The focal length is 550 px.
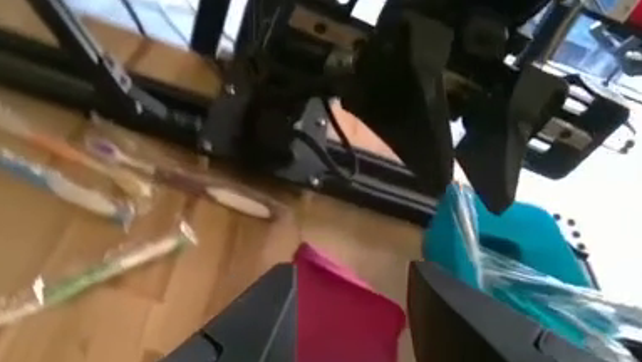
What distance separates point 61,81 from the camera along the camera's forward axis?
508mm

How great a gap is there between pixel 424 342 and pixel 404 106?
155mm

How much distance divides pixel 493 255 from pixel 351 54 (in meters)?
0.33

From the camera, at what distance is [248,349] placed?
0.221 feet

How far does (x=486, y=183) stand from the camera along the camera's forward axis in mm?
228

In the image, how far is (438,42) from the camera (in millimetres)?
238

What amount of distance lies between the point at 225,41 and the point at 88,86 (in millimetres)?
348

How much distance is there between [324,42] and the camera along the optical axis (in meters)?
0.26

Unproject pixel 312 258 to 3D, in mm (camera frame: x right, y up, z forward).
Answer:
(-7, -61, 422)

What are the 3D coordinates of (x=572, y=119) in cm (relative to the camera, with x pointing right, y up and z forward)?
(12.9, 3.1, 28.1)

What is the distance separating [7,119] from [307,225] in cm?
27.9

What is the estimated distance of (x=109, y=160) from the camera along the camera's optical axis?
0.47m

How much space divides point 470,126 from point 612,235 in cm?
244.7

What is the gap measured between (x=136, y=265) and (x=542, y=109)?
30.3 centimetres

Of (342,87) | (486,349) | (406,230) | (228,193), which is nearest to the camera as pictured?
(486,349)

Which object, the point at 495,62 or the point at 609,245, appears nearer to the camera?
the point at 495,62

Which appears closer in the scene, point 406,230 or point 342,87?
point 342,87

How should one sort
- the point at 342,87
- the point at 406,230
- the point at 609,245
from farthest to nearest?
the point at 609,245 > the point at 406,230 > the point at 342,87

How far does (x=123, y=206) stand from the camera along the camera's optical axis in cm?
43.8

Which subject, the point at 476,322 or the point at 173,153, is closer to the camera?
the point at 476,322

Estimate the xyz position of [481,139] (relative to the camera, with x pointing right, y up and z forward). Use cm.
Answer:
(7.3, 1.9, 24.9)

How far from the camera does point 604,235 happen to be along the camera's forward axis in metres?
2.36

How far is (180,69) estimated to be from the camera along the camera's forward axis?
2.026 feet
